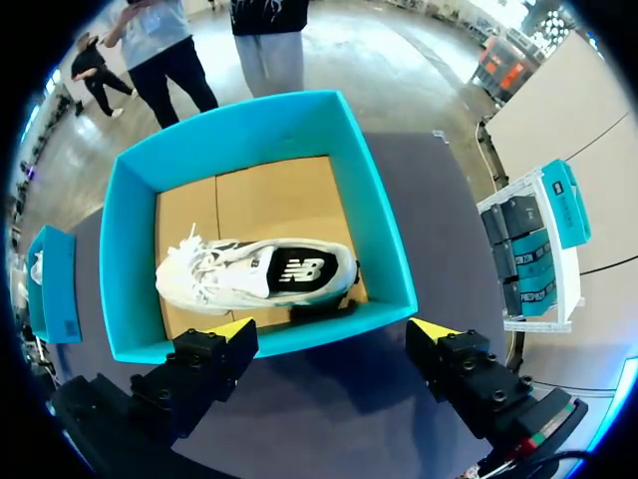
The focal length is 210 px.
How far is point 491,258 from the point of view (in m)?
0.38

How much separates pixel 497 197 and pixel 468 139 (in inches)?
43.55

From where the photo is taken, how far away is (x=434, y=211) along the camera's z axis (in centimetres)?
37.8

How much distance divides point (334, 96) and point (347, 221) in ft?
0.64

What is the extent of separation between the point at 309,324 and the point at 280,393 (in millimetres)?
156

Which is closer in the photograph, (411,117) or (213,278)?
(213,278)

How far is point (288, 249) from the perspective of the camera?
0.21 m

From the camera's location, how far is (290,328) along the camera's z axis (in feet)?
0.75

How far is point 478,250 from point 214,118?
535 mm

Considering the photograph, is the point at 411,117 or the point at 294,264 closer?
the point at 294,264

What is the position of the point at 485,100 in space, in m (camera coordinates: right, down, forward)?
(2.337, -2.215, 1.968)

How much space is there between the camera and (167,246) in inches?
11.27

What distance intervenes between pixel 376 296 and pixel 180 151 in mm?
370

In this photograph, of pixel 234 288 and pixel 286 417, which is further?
pixel 286 417

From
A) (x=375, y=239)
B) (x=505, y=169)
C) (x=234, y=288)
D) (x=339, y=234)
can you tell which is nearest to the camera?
(x=234, y=288)

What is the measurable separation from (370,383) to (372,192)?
29.2cm

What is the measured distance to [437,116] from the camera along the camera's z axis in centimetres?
157.1

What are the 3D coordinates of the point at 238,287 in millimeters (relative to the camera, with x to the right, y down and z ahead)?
(-94, 43, 193)

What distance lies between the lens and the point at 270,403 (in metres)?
0.26

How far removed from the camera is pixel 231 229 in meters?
0.31

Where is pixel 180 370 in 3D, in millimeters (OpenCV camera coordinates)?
(-56, 46, 52)

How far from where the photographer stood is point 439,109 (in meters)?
1.61

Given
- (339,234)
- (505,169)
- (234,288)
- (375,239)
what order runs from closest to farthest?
(234,288) < (375,239) < (339,234) < (505,169)
